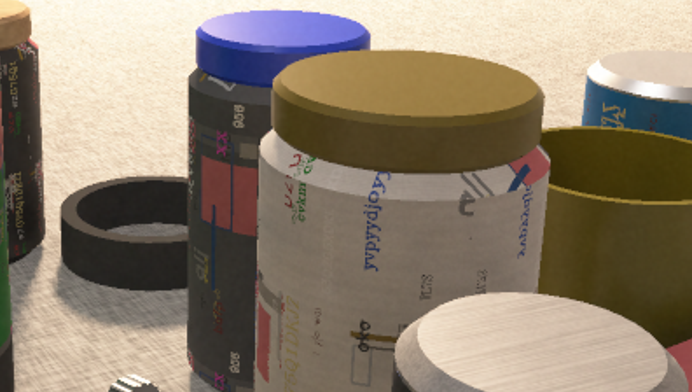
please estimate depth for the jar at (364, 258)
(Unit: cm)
about 30.8 centimeters
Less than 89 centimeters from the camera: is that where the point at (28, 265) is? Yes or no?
yes
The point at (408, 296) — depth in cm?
about 31.0 centimeters
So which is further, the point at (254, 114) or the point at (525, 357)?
the point at (254, 114)
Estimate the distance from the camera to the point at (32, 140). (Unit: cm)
about 56.3 centimeters
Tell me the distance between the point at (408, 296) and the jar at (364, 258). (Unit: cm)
about 1.5 centimeters
